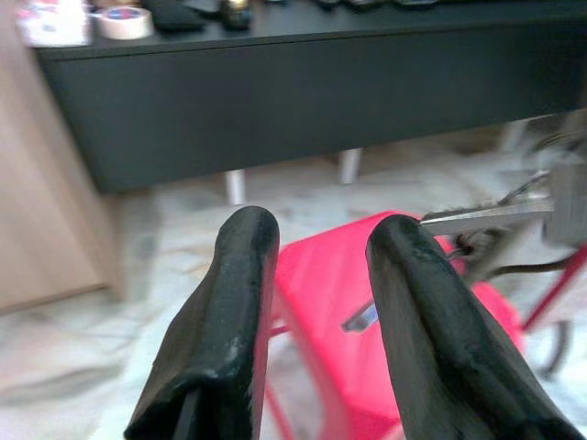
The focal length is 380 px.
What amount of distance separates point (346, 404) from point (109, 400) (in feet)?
2.130

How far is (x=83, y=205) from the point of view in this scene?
0.816m

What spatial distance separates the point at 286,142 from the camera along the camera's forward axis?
3.389 ft

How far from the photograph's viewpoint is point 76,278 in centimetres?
86.3

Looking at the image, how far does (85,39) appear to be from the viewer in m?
0.725

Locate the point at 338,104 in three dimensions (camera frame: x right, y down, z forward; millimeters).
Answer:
(114, -317, 1009)

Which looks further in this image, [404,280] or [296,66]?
[296,66]

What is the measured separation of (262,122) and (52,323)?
0.730 m

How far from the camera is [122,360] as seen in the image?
2.851ft

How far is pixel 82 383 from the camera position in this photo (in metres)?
0.830

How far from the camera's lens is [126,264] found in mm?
1065

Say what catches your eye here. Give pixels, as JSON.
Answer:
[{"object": "silver metal key", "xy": [482, 215]}]

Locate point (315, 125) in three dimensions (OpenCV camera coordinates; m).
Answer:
(0.052, -0.266, 1.026)

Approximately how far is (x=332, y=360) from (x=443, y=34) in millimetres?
920

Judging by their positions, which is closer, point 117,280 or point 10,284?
point 10,284

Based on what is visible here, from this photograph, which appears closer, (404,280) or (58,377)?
(404,280)

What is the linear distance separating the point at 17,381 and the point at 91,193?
447 millimetres

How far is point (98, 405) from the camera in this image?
0.803 meters
